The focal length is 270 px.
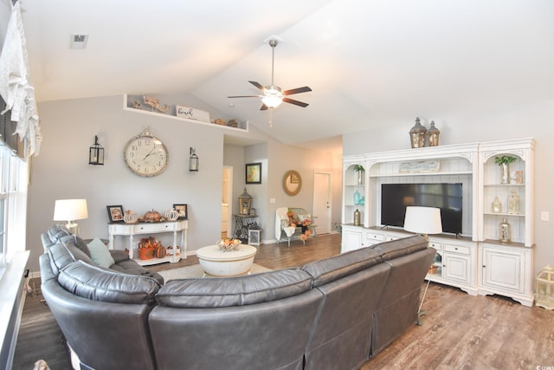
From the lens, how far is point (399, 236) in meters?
4.30

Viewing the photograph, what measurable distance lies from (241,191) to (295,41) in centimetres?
468

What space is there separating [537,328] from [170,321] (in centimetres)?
351

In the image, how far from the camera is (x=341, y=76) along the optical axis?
402cm

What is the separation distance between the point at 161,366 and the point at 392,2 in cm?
347

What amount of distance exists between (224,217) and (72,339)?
642cm

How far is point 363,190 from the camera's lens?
5.15 metres

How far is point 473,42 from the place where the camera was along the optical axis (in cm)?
290

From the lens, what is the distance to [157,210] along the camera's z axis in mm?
5062

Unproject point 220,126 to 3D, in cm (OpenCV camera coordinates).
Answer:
(-125, -127, 591)

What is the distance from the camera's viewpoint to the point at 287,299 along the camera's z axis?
1.40 metres

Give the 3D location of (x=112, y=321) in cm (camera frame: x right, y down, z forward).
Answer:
(-74, 61, 121)

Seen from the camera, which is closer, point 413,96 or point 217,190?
point 413,96

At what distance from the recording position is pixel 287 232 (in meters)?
6.53

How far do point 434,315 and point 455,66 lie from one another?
2.94 metres

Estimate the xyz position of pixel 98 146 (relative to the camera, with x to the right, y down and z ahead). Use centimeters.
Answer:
(-295, -64, 444)

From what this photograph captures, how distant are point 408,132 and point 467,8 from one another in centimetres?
234

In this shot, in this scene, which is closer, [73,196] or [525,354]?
[525,354]

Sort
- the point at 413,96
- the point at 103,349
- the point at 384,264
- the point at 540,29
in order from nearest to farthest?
1. the point at 103,349
2. the point at 384,264
3. the point at 540,29
4. the point at 413,96

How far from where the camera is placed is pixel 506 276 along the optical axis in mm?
3391

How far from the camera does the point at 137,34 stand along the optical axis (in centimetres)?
261

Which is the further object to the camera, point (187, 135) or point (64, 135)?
point (187, 135)

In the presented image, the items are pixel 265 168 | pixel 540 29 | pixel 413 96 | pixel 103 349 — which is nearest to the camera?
pixel 103 349
